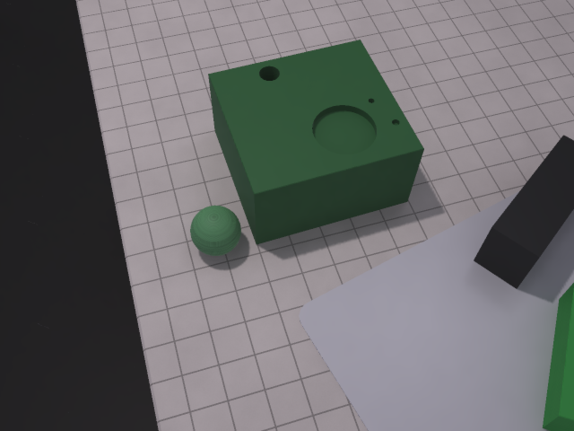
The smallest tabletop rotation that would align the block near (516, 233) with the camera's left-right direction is 50°.
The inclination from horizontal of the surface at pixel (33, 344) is 0°.
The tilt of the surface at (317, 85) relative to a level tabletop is 0°.
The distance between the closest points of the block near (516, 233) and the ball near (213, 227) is 19 centimetres.
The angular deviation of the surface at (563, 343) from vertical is 1°.
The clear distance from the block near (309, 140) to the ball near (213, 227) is 1 centimetre.
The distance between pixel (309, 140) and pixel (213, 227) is 10 centimetres.
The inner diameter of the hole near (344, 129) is 5 centimetres.
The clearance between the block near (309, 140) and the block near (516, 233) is 7 centimetres.
